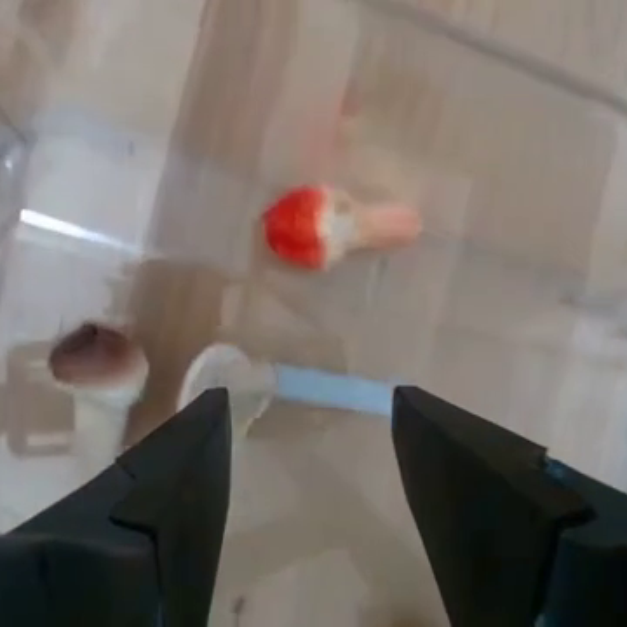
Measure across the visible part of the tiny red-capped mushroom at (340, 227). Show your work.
Actual span ≈ 4.5 cm
Endpoints: (263, 227), (420, 227)
Apparent span = 420 - 263 = 157 px
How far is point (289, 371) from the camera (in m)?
0.171
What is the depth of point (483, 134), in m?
0.179
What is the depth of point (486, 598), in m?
0.070
